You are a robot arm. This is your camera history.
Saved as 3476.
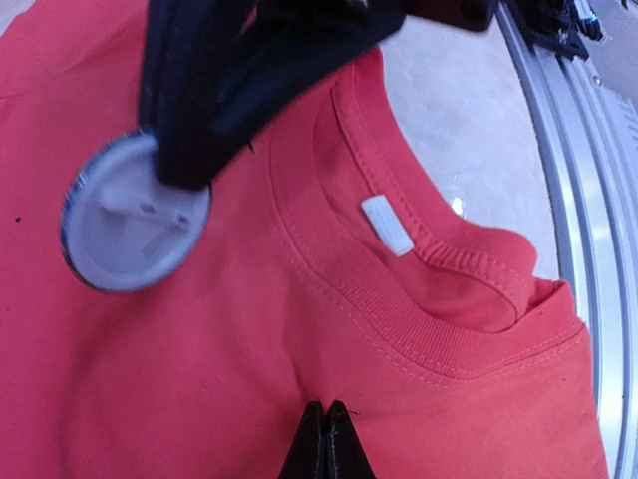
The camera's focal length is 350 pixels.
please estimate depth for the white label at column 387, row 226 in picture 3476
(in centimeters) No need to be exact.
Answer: 14 centimetres
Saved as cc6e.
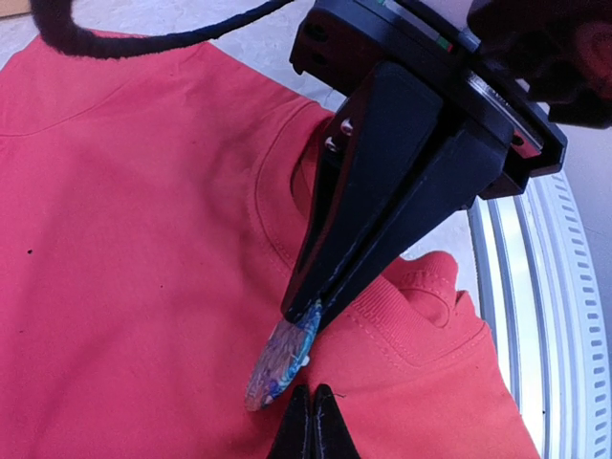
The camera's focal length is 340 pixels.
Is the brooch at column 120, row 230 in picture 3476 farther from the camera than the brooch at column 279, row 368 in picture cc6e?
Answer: No
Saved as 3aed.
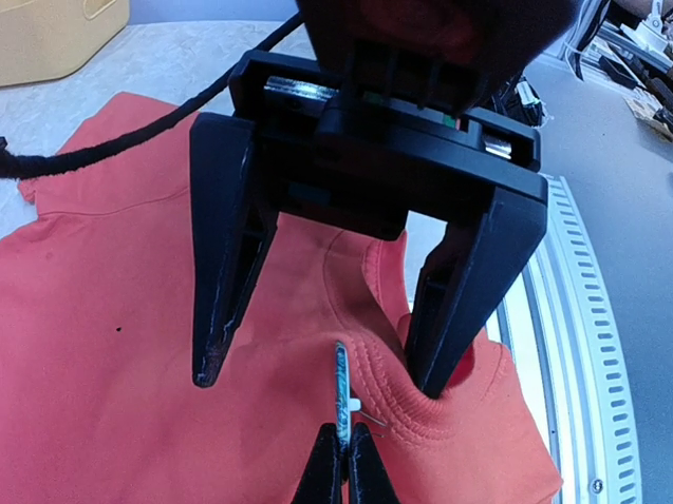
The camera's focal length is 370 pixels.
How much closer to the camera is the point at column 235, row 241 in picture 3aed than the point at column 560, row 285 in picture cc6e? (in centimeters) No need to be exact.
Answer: 9 centimetres
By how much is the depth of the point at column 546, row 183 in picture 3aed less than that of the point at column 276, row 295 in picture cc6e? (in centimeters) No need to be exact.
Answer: 6 centimetres
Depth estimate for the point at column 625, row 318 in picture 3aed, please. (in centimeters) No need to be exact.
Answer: 24 centimetres
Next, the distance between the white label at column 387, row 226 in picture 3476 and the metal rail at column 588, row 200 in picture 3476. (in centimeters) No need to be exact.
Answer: 13 centimetres
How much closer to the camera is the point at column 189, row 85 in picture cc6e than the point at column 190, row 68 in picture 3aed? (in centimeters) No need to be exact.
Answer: 14 centimetres
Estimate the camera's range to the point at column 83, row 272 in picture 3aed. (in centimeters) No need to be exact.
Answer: 21 centimetres
